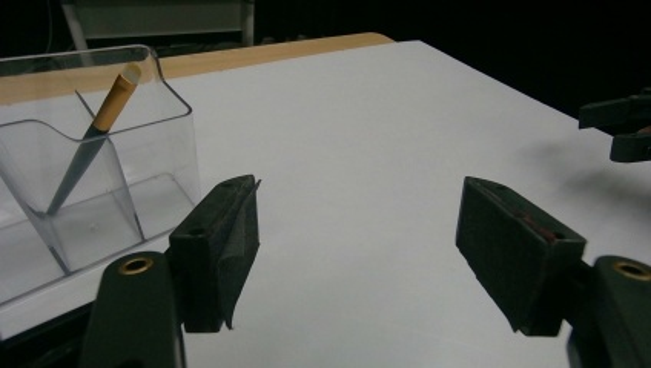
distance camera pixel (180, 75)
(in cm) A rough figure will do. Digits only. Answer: 42
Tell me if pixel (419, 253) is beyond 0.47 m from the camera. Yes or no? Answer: no
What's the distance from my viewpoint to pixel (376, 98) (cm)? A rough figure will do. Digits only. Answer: 42
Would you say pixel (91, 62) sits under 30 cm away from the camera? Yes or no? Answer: yes
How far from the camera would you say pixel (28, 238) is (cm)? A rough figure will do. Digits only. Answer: 16
